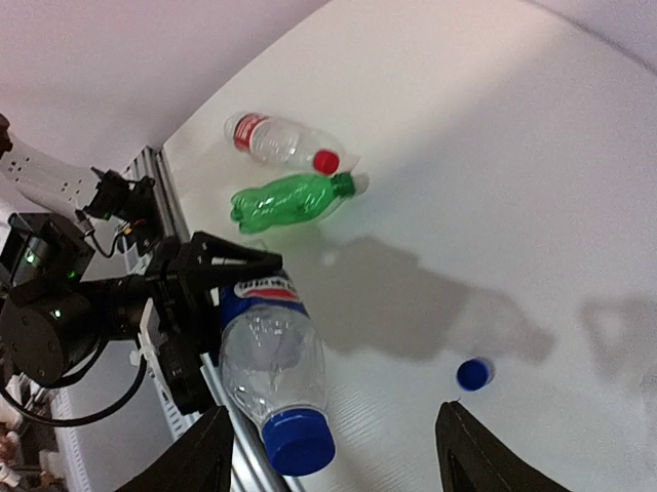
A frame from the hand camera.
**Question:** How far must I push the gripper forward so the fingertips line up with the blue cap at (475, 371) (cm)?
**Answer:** around 15.7 centimeters

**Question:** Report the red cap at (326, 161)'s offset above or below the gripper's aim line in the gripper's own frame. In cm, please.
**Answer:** up: 0.3 centimeters

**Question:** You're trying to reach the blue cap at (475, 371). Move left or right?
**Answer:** right

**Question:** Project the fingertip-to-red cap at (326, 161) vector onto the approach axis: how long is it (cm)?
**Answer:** around 36.7 centimeters

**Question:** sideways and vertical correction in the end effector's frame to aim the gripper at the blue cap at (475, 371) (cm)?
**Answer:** right: 13.7 centimeters and down: 14.7 centimeters

